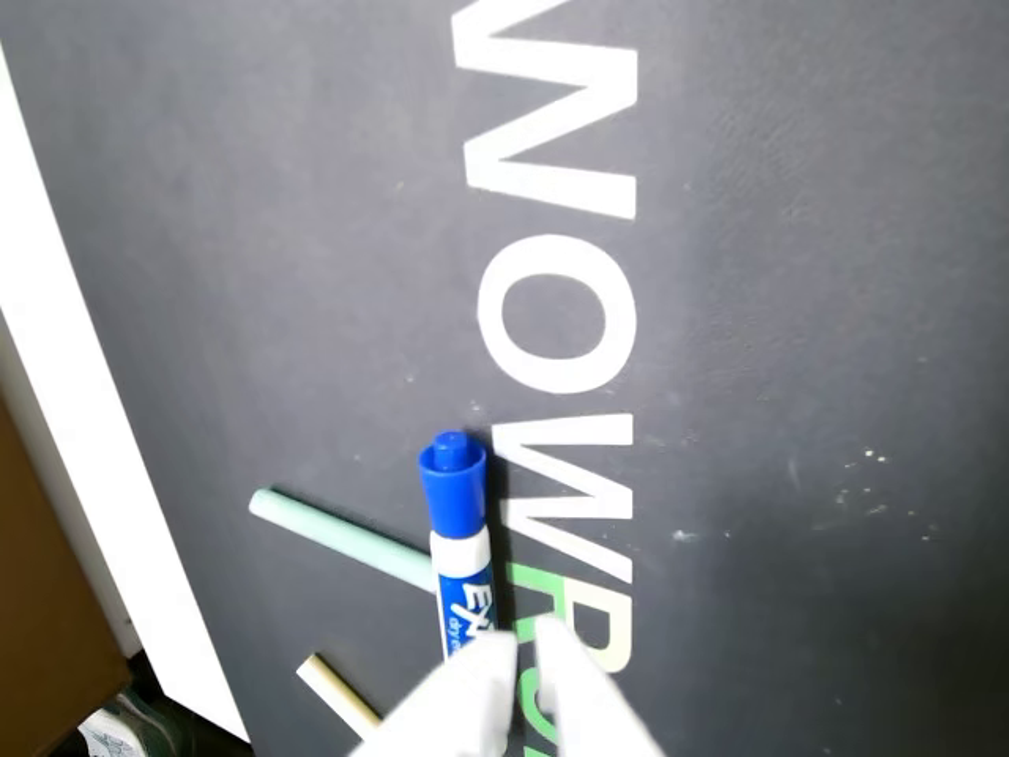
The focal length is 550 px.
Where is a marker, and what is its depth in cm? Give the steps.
Pixel: (453, 464)
Endpoints: (431, 546), (487, 539)
Size in the image = sqrt((487 - 431)^2 + (546 - 539)^2) = 56 px
Actual size ≈ 1.6 cm
Depth = focal length * actual size / size in the image = 550 * 1.6 / 56 = 15.7 cm
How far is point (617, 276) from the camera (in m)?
0.120
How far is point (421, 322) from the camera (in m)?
0.148
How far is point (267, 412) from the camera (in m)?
0.192
